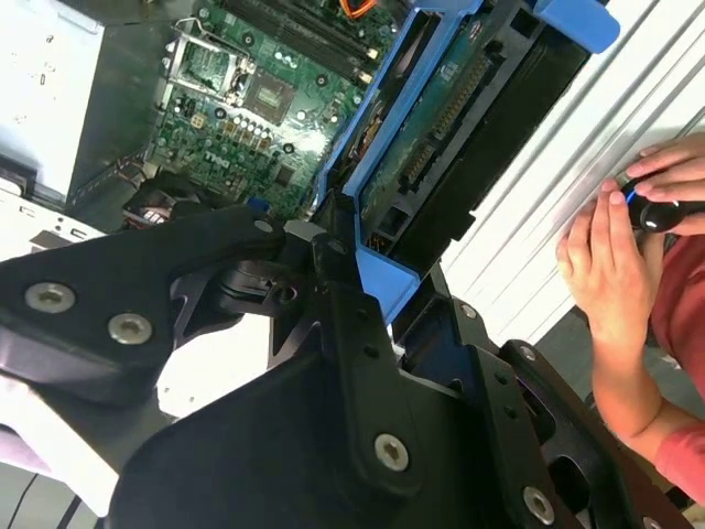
Is the spot at (308, 464) nearer to the camera than the spot at (461, 371), or the other way round?
the spot at (308, 464)
Work out how far the spot at (498, 241) is from the camera's viewpoint. Round it.
52 cm
Determine the distance from the spot at (308, 464) to the spot at (134, 250). Round it.
5 cm
How far does the spot at (117, 421) lie from the point of view of this shot? Round it.
7 cm
Which is the more faraway one, the spot at (134, 250) or the spot at (329, 92)?
the spot at (329, 92)
how about the spot at (90, 393), is it farther than 20 cm from the camera
no
Estimate the distance that separates the spot at (461, 371) and the spot at (90, 393). Round it.
8 cm
How far does the spot at (329, 92) sit from the spot at (498, 241)? Round it.
26 cm
